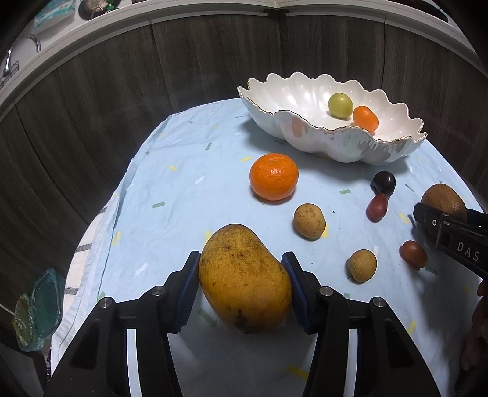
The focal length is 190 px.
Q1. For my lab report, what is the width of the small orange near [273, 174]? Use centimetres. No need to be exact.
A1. 4 centimetres

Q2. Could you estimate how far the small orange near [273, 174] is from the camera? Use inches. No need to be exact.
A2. 6 inches

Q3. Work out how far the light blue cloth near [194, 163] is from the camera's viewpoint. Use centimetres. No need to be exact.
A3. 23 centimetres

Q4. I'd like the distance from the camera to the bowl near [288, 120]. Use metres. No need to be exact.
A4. 0.16 metres

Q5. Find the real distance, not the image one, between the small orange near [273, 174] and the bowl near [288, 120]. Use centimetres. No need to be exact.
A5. 6 centimetres

